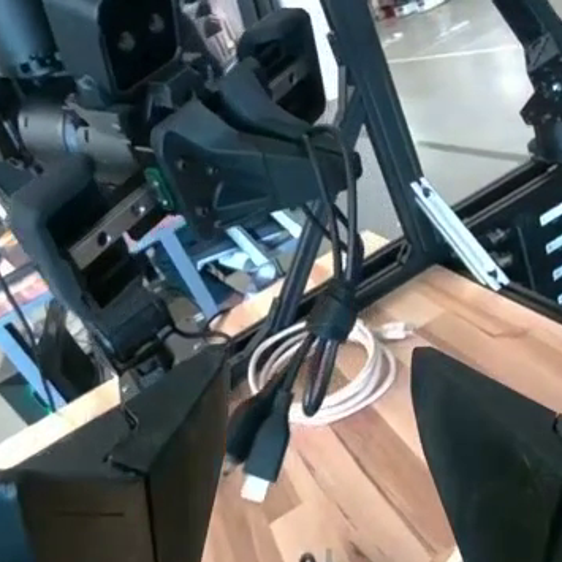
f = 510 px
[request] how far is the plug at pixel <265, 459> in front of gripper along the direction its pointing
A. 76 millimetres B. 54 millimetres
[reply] B
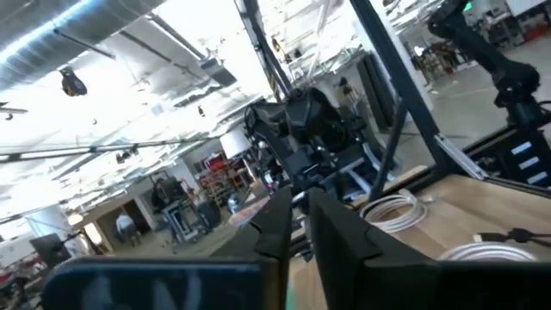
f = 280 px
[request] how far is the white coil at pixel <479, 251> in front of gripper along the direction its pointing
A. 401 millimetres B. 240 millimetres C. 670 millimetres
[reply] B
